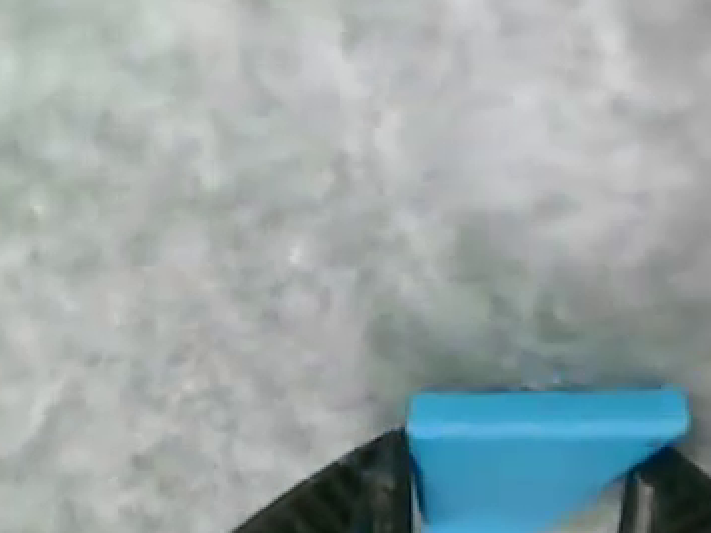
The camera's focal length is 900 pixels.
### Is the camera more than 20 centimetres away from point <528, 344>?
no

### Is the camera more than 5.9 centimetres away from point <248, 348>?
yes

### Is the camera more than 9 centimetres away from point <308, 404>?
yes

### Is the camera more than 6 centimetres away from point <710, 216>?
yes

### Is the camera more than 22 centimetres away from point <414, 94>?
no

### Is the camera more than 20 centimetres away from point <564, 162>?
no

